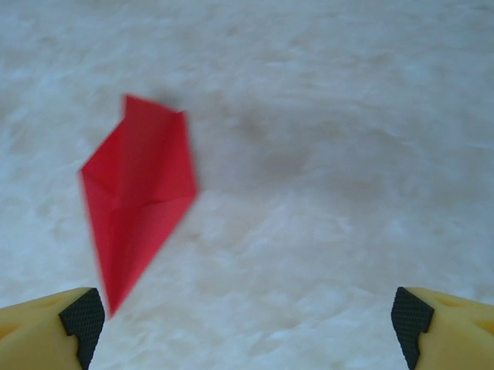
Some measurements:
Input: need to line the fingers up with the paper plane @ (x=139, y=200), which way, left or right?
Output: Left
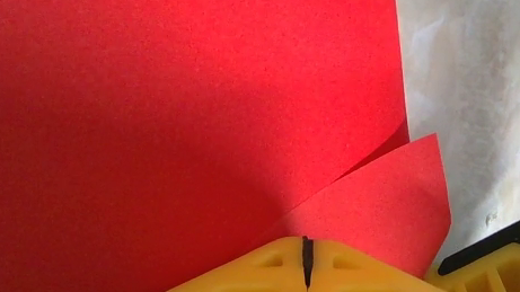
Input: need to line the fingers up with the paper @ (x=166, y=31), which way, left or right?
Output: Left
